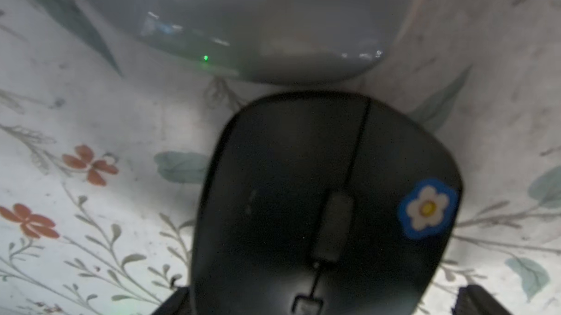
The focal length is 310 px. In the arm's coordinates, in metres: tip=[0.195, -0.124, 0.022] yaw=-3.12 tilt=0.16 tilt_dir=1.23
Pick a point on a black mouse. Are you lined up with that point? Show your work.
Black mouse: at (299, 292)
Where the gripper would land: (324, 301)
Error right in the image ≈ -0.005 m
Error up in the image ≈ 0.026 m
Image right, in the arm's axes = (cos(yaw), sin(yaw)) = (cos(-3.12), sin(-3.12)) = (-1.000, -0.022)
Image up, in the arm's axes = (-sin(yaw), cos(yaw)) = (0.022, -1.000)
Move = error right × image right + error up × image up = -0.005 × (-1.000, -0.022) + 0.026 × (0.022, -1.000) = (0.006, -0.026) m
New position = tip + move = (0.195, -0.124) + (0.006, -0.026) = (0.201, -0.150) m
Distance to move = √(0.006² + (-0.026)²) = 0.027 m
Lined up (within 0.02 m)? 0.027 ≥ 0.02, so no
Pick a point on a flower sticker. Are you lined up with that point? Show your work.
Flower sticker: at (425, 211)
Where the gripper would land: (324, 301)
Error right in the image ≈ 0.022 m
Error up in the image ≈ 0.042 m
Image right, in the arm's axes = (cos(yaw), sin(yaw)) = (cos(-3.12), sin(-3.12)) = (-1.000, -0.022)
Image up, in the arm's axes = (-sin(yaw), cos(yaw)) = (0.022, -1.000)
Move = error right × image right + error up × image up = 0.022 × (-1.000, -0.022) + 0.042 × (0.022, -1.000) = (-0.021, -0.042) m
New position = tip + move = (0.195, -0.124) + (-0.021, -0.042) = (0.174, -0.166) m
Distance to move = √((-0.021)² + (-0.042)²) = 0.047 m
Lined up (within 0.02 m)? 0.047 ≥ 0.02, so no
